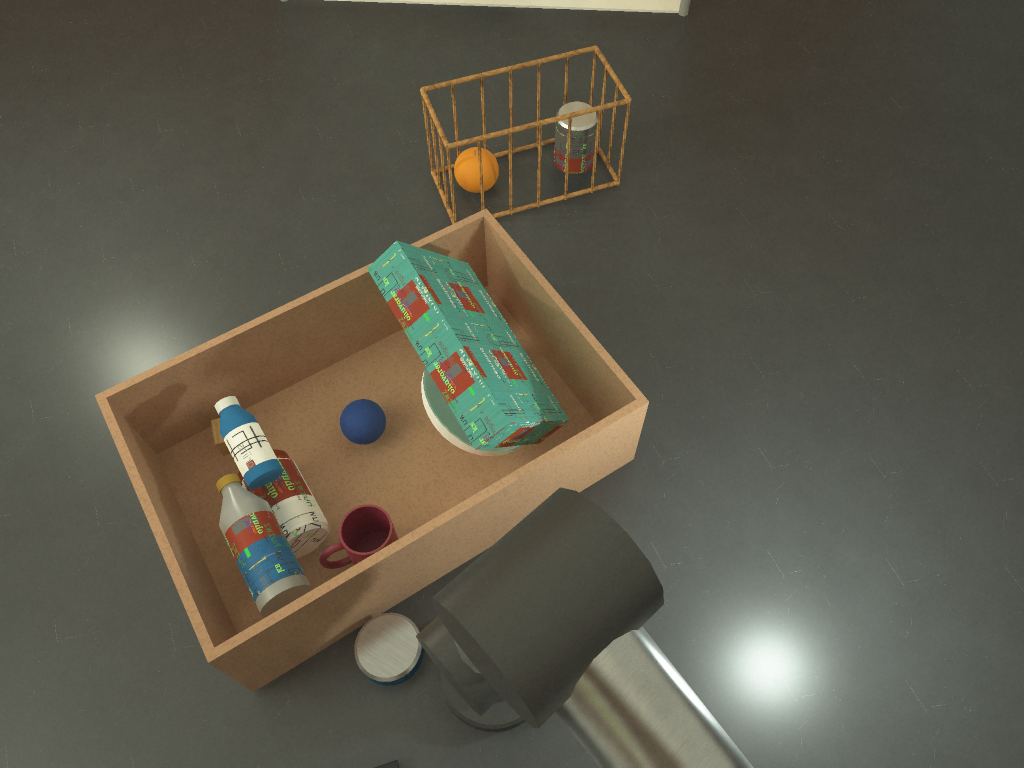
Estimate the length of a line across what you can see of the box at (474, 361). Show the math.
Real span ≈ 31.5 cm
Edge pixels: (397, 241), (528, 444)
Apparent span = √((528 - 397)² + (444 - 241)²) = 242 px
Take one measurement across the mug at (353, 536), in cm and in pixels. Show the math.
Real span ≈ 10.2 cm
Edge pixels: (320, 556), (389, 516)
Apparent span = √((389 - 320)² + (556 - 516)²) = 80 px
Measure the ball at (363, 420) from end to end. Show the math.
Real span ≈ 6.5 cm
Edge pixels: (363, 399), (363, 444)
Apparent span = 444 - 399 = 45 px
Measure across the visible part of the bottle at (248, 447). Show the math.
Real span ≈ 13.0 cm
Edge pixels: (223, 398), (267, 482)
Apparent span = √((267 - 223)² + (482 - 398)²) = 95 px
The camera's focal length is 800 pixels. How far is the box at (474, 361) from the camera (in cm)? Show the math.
Distance from the camera = focal length · real span / apparent span = 800 · 31.5 / 242 = 104.1 cm
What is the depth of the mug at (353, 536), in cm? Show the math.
Distance from the camera = focal length · real span / apparent span = 800 · 10.2 / 80 = 102.0 cm
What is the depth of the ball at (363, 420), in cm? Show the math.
Distance from the camera = focal length · real span / apparent span = 800 · 6.5 / 45 = 115.6 cm
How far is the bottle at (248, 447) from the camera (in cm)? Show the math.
Distance from the camera = focal length · real span / apparent span = 800 · 13.0 / 95 = 109.5 cm
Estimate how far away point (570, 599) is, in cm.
49.2
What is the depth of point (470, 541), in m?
1.04
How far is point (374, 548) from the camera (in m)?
1.10
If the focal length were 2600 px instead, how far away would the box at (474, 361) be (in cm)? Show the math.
Distance from the camera = focal length · real span / apparent span = 2600 · 31.5 / 242 = 338.4 cm
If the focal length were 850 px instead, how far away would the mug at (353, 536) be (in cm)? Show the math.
Distance from the camera = focal length · real span / apparent span = 850 · 10.2 / 80 = 108.4 cm
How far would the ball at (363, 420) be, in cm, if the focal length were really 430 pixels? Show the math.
Distance from the camera = focal length · real span / apparent span = 430 · 6.5 / 45 = 62.1 cm
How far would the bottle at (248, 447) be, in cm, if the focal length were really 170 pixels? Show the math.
Distance from the camera = focal length · real span / apparent span = 170 · 13.0 / 95 = 23.3 cm
